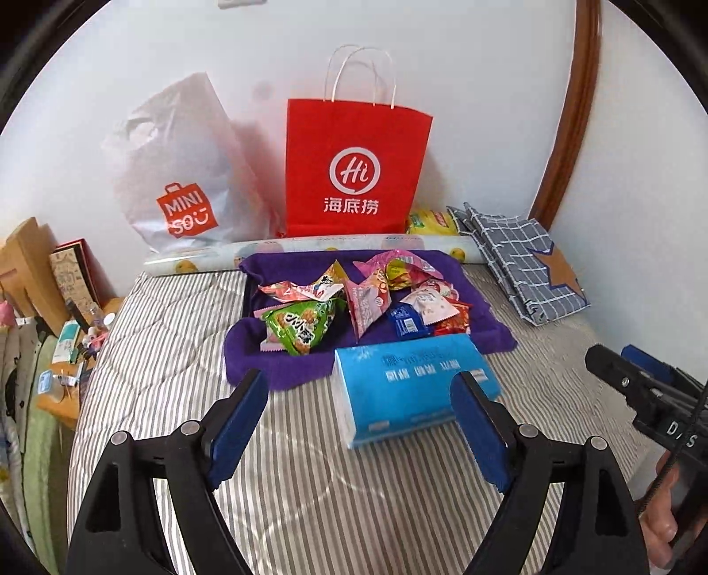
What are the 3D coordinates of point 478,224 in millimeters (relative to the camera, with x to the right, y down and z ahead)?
(240, -152, 495)

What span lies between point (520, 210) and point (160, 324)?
887 millimetres

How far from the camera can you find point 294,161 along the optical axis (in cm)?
38.5

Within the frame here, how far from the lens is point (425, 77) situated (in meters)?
0.389

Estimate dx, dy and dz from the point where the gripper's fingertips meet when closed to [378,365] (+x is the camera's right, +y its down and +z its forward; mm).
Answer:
(18, 25, 115)

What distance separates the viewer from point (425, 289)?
0.394 m

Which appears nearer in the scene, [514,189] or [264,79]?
[264,79]

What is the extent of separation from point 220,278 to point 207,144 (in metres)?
0.216

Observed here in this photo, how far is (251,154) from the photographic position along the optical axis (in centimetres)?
44.0

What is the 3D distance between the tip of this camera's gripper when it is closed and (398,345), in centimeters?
14.4

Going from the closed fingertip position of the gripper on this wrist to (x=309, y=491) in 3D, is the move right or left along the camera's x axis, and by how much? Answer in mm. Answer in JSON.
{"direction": "left", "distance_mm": 44}

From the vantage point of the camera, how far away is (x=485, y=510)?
7.34 inches

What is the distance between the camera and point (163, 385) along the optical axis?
0.815ft

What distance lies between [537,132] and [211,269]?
0.812 m

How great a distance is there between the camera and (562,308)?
42.1 cm

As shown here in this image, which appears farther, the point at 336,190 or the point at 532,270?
the point at 532,270

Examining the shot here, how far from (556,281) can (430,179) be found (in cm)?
36.6

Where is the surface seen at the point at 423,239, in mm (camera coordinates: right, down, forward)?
(119, -114, 486)

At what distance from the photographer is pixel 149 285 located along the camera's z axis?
14.43 inches

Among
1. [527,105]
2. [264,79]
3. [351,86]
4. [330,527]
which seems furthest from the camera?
[527,105]

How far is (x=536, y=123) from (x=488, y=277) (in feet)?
1.472

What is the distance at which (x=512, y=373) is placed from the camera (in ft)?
1.073

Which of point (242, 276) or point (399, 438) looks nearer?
point (399, 438)

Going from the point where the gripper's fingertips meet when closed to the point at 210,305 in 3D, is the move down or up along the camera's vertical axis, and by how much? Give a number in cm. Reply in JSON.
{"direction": "up", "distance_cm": 2.7}

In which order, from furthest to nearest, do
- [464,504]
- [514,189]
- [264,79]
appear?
[514,189]
[264,79]
[464,504]

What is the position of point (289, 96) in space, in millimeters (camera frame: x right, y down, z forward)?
(-126, -369, 378)

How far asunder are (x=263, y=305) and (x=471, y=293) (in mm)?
308
